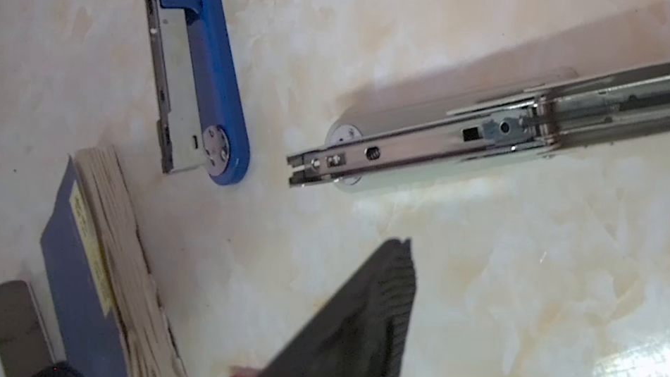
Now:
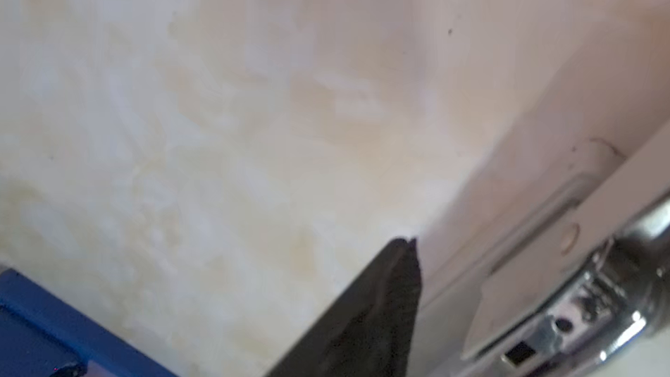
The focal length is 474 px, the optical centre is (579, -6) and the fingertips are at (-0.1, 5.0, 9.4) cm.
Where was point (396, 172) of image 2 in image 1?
[465, 23]
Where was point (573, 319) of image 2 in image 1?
[510, 126]
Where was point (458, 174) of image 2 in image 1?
[494, 45]
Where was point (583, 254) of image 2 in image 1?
[532, 91]
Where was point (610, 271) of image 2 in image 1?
[541, 112]
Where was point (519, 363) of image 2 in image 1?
[468, 140]
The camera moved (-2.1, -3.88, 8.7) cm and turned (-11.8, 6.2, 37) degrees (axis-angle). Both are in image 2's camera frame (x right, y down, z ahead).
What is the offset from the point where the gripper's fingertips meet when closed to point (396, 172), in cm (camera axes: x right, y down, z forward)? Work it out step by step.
Same point in image 1: (465, 23)
Lens distortion: small
Corrected for the turn = (465, 23) rotated by (11.8, -6.2, -37) degrees = (425, 12)
Parallax in y = 12 − 172 = -160 px
Pixels from centre = 12 − (-6) = 18 px
Depth = (focal length × move down − pixels from centre × move ahead) ÷ parallax = (474 × (-3.88) − 18 × 8.7) ÷ (-160) = (-1839.12 − 156.6) ÷ (-160) = -1995.72 ÷ (-160) = 12.5 cm
Right of the camera ≈ -4.8 cm
Down from the camera ≈ 4.4 cm
From the fingertips = (right, down, depth) − fingertips = (-4.8, 4.4, 12.5) − (-0.1, 5.0, 9.4) = (-4.7, -0.6, 3.1) cm
Between the fingers? no
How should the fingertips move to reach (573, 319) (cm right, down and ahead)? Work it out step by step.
Same point in image 1: (510, 126)
Lens distortion: small
Corrected for the turn = (510, 126) rotated by (11.8, -6.2, -37) degrees = (526, 62)
Parallax in y = 62 − 319 = -257 px
Pixels from centre = 62 − (-6) = 68 px
Depth = (focal length × move down − pixels from centre × move ahead) ÷ parallax = (474 × (-3.88) − 68 × 8.7) ÷ (-257) = (-1839.12 − 591.6) ÷ (-257) = -2430.72 ÷ (-257) = 9.5 cm
Right of the camera ≈ -0.1 cm
Down from the camera ≈ 6.1 cm
From the fingertips = (right, down, depth) − fingertips = (-0.1, 6.1, 9.5) − (-0.1, 5.0, 9.4) = (0.0, 1.1, 0.1) cm
Between the fingers? yes
